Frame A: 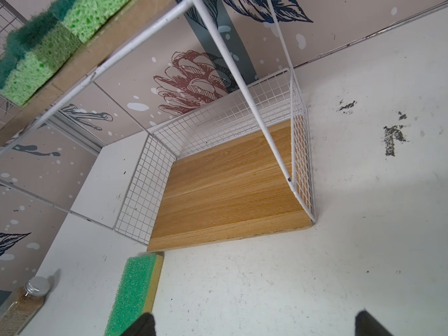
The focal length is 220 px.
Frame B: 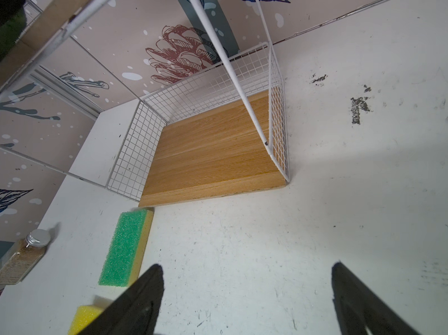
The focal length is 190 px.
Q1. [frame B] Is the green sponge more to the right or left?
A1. left

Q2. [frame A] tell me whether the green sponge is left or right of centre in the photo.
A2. left

